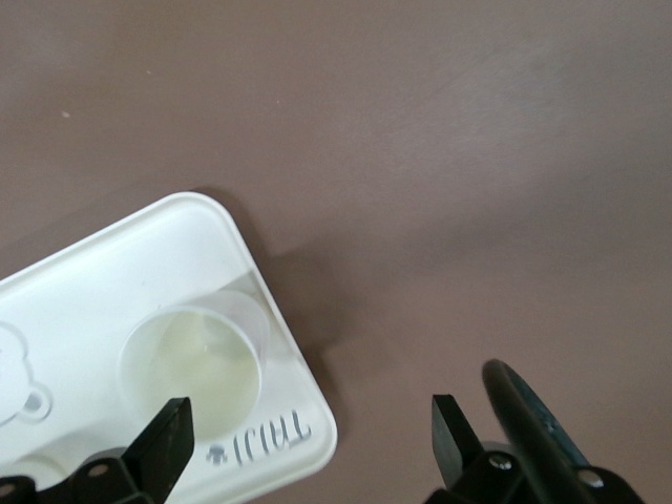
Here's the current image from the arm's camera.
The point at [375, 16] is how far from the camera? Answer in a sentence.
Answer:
The estimated depth of the point at [375, 16] from the camera is 263 mm.
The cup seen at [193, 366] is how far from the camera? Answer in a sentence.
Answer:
The estimated depth of the cup seen at [193, 366] from the camera is 295 mm.
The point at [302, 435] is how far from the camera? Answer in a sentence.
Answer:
The estimated depth of the point at [302, 435] from the camera is 302 mm.
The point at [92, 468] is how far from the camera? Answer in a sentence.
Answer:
The estimated depth of the point at [92, 468] from the camera is 102 mm.
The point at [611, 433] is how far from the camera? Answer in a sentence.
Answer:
The estimated depth of the point at [611, 433] from the camera is 300 mm.
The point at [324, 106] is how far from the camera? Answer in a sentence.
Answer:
The estimated depth of the point at [324, 106] from the camera is 271 mm.
